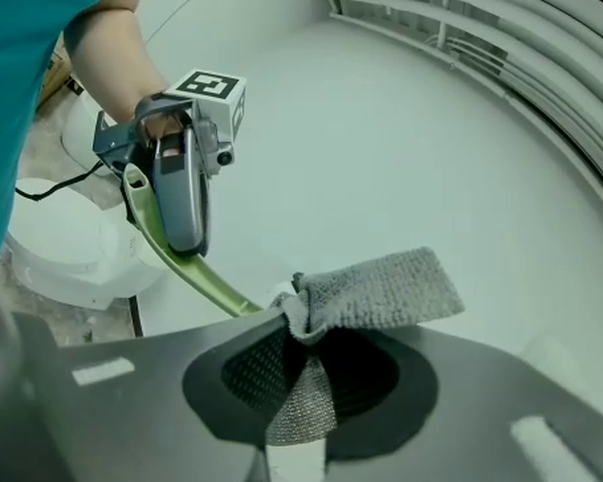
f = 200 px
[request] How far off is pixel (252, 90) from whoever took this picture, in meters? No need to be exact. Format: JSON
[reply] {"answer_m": 1.24}
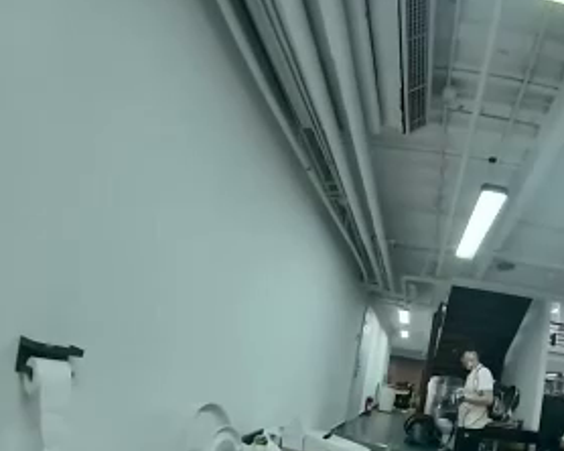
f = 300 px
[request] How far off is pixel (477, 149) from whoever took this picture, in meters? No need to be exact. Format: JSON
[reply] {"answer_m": 2.01}
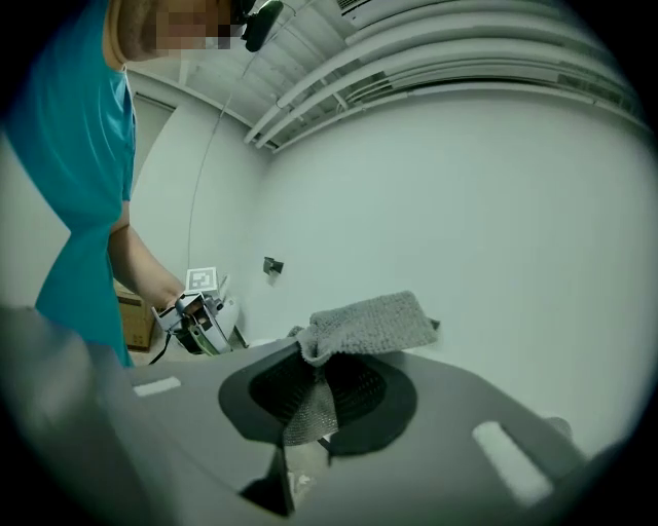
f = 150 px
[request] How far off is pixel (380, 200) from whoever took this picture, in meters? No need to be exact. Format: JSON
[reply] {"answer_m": 0.80}
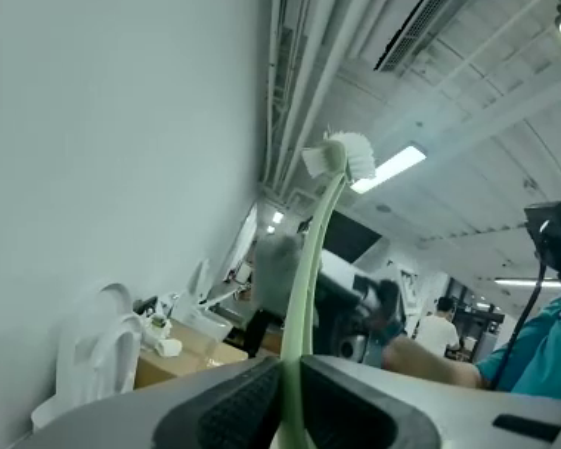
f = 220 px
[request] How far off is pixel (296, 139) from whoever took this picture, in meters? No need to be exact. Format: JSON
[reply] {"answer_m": 2.45}
